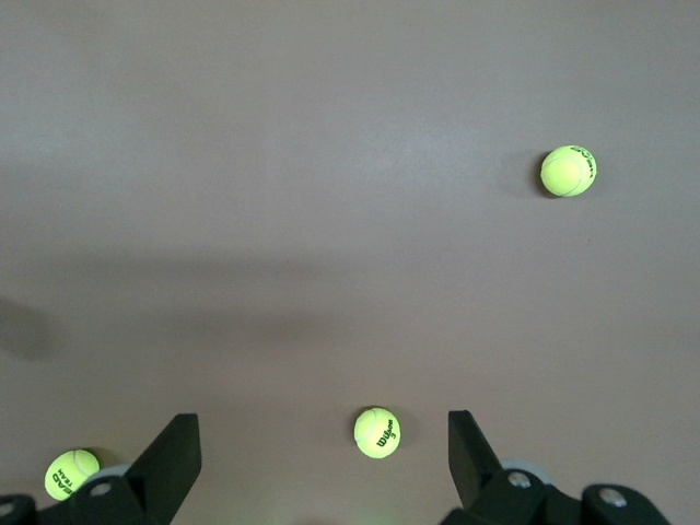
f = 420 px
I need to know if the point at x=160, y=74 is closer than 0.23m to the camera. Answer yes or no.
No.

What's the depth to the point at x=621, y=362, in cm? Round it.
65cm.

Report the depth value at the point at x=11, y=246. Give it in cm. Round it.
60cm.

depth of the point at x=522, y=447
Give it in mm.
667mm.

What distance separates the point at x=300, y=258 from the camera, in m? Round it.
0.61m.

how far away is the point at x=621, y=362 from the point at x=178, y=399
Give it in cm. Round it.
68cm.

